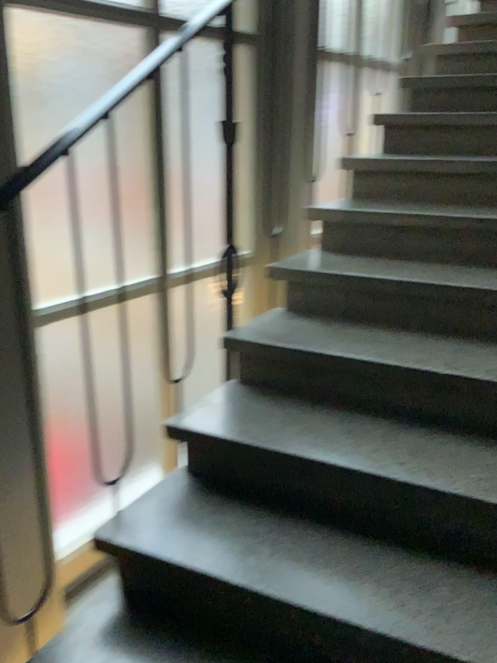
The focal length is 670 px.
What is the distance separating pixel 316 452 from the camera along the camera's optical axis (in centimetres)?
161

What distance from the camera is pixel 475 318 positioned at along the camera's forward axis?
76.4 inches

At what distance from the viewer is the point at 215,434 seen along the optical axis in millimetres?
1696

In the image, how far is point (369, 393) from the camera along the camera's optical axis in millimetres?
1817

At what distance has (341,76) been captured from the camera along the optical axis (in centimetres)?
272

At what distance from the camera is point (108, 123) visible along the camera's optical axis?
2.18 m

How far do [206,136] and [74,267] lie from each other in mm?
918

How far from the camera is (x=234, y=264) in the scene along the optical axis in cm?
228

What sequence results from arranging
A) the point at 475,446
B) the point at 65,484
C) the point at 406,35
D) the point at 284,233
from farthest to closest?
the point at 406,35
the point at 284,233
the point at 65,484
the point at 475,446

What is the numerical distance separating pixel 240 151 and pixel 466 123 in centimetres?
93

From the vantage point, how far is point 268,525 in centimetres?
159

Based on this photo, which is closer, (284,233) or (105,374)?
(105,374)

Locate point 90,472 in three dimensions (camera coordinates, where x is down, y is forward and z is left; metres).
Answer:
(0.52, 2.48, 0.59)

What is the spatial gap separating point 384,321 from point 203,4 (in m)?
1.30

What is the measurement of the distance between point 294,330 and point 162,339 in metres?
0.63

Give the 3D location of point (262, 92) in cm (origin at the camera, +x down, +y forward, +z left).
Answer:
(-85, 242, -5)

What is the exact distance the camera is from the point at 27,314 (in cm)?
178

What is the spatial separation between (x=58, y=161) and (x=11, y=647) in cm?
135

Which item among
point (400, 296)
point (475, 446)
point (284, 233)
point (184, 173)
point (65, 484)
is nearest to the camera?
point (475, 446)

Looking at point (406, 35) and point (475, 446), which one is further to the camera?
point (406, 35)

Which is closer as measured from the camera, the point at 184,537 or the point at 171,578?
the point at 171,578

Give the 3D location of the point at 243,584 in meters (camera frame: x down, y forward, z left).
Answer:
(0.52, 1.38, 0.01)

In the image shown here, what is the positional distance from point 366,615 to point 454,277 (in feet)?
3.49
